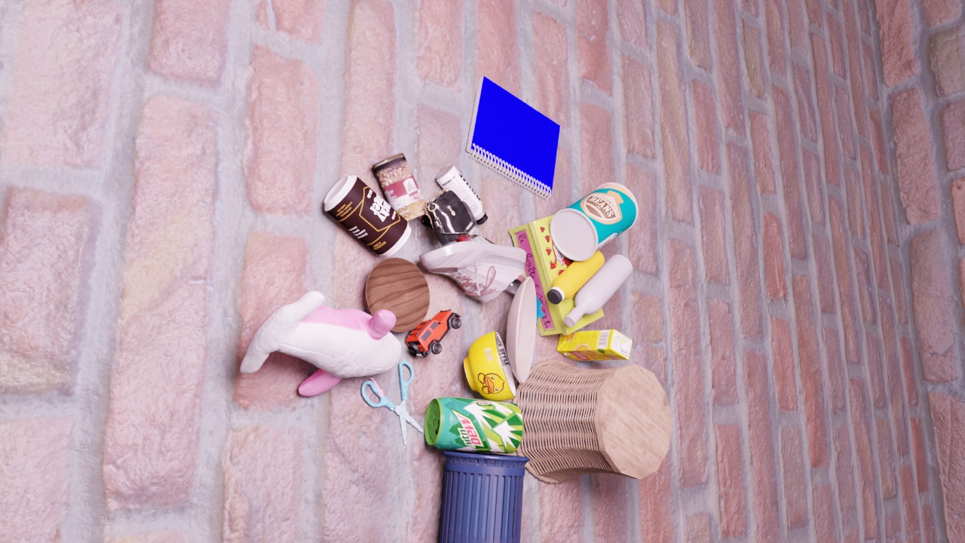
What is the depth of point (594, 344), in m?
1.28
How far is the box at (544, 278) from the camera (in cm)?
131.7
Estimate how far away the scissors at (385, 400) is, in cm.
109.9
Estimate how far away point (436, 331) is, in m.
1.10
